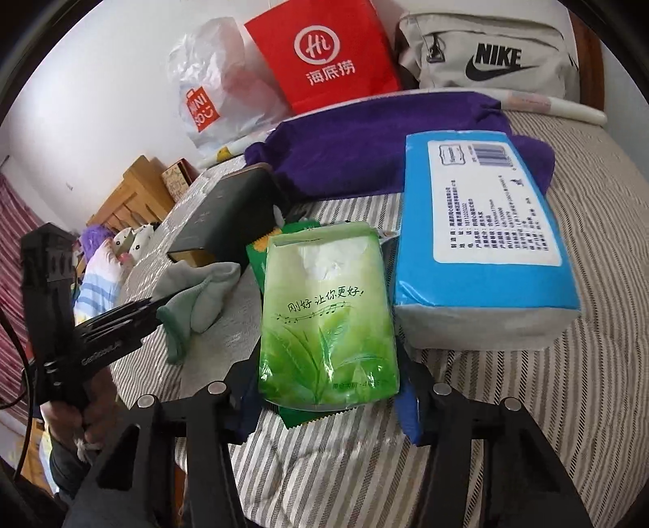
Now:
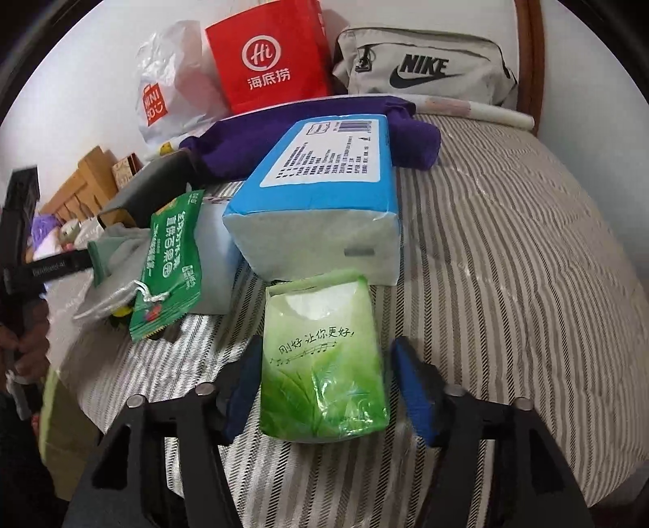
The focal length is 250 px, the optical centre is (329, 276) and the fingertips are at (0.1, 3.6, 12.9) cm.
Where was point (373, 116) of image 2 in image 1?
[497, 137]
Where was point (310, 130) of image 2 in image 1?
[443, 157]
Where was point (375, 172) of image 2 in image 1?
[553, 247]
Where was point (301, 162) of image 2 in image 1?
[469, 221]
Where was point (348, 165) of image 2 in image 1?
[526, 233]
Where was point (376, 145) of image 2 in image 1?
[533, 194]
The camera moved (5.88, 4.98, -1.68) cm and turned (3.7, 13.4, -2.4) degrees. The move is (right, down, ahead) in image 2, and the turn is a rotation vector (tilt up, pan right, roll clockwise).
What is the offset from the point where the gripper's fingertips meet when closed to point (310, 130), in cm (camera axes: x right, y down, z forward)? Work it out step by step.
In image 1: (443, 157)
Lens distortion: too large to triangulate
Depth by eye: about 17.6 cm
Right of the camera: about -1.6 cm
Down from the camera: about -11.7 cm
Offset = (right, down, depth) - fingertips = (-1.6, -11.7, 17.6) - (0.1, 3.6, 12.9) = (-1.7, -15.3, 4.7) cm
Would closing now pinch that exact spot? no
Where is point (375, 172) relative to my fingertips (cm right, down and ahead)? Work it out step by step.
In image 1: (553, 247)
Lens distortion: large, but it mostly cancels out here
Corrected for the turn = (553, 247) rotated by (-3.7, -13.4, 2.4) degrees = (464, 273)
Disparity in y = 273 - 172 = 101 px
Pixels from centre = 273 - 276 = -3 px
Depth = (focal length * move down - pixels from centre * move ahead) / disparity = (250 * 4.98 - (-3) * (-1.68)) / 101 = (1245 - 5.04) / 101 = 1239.96 / 101 = 12.3 cm
Right of the camera: about 2.4 cm
Down from the camera: about -5.5 cm
Offset = (right, down, depth) - fingertips = (2.4, -5.5, 12.3) - (0.1, 3.6, 12.9) = (2.3, -9.1, -0.6) cm
Would closing now pinch that exact spot? no
